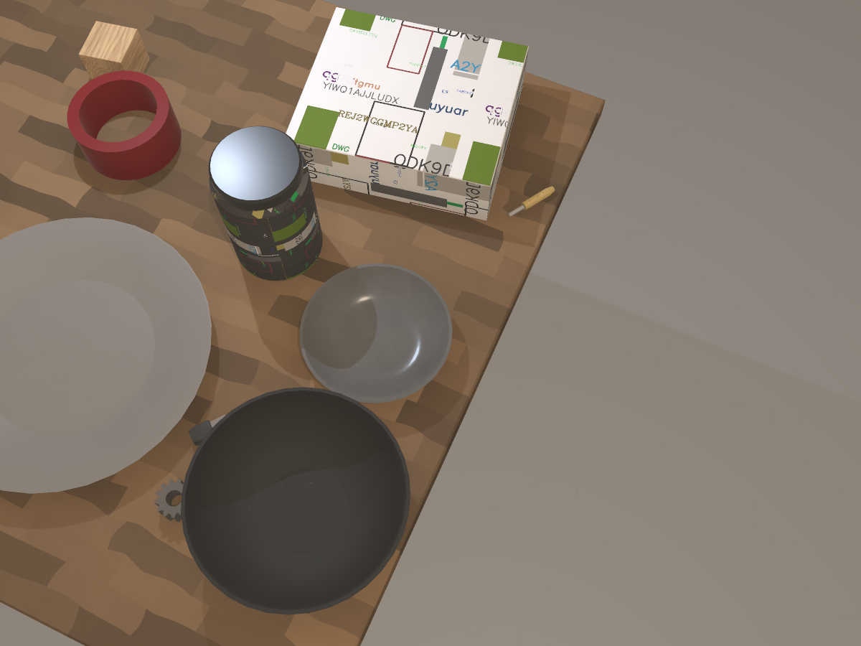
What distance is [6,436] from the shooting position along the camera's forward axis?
2.493ft

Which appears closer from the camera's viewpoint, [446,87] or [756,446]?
[446,87]

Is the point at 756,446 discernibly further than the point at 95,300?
Yes

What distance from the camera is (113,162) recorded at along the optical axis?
0.851m

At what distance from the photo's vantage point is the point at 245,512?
2.413 ft

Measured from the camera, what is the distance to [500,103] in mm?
843

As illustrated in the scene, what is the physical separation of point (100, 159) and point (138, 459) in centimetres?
30.8

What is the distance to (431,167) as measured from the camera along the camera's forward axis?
812 mm

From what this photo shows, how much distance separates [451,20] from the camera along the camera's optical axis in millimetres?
2039

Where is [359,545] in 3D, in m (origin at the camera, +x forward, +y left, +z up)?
(0.721, 0.059, -0.184)

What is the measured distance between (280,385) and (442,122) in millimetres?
293

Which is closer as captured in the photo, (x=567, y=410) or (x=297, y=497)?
(x=297, y=497)

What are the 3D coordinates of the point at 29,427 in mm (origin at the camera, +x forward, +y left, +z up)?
(767, 354, -92)

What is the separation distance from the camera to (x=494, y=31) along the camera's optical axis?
2.025 m

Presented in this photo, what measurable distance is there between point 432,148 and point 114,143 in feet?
1.009

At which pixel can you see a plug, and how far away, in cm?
(534,200), 86.3 cm

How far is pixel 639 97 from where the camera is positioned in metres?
1.950

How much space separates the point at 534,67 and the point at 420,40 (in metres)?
1.172
